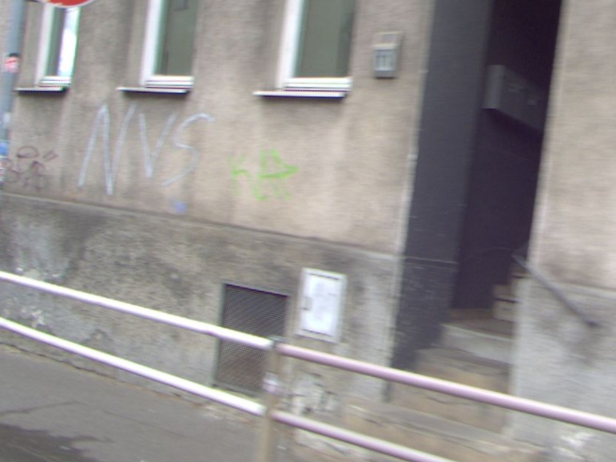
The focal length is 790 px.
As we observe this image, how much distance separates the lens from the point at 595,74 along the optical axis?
4.29 meters

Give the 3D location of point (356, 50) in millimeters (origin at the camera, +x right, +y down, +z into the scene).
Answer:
(345, -1195, 5575)

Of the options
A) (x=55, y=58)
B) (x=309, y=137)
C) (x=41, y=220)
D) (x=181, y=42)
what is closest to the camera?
(x=309, y=137)

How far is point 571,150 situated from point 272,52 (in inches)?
106

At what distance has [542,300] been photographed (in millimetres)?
4349

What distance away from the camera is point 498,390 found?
16.0ft

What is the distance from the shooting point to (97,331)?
23.5 ft

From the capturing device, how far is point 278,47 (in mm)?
6232

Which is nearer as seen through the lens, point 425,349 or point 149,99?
point 425,349

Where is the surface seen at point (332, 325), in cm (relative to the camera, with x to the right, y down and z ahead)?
(17, 61, 540)

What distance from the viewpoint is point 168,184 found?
6757 millimetres

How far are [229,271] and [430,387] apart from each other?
1819mm

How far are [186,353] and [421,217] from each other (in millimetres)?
2247

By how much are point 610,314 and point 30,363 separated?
5393 millimetres

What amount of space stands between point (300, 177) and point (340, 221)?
0.51 meters

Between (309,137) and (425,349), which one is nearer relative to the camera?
(425,349)

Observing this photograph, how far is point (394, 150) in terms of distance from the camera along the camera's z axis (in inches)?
206

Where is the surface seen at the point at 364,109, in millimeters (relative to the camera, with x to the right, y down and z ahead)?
(392, -785, 5425)

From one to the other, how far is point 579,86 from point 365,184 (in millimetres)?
1635

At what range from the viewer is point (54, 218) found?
24.9 ft

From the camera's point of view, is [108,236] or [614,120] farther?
[108,236]

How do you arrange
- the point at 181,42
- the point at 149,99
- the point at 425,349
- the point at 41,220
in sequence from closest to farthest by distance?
the point at 425,349, the point at 149,99, the point at 41,220, the point at 181,42

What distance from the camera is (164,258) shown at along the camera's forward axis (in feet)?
21.6
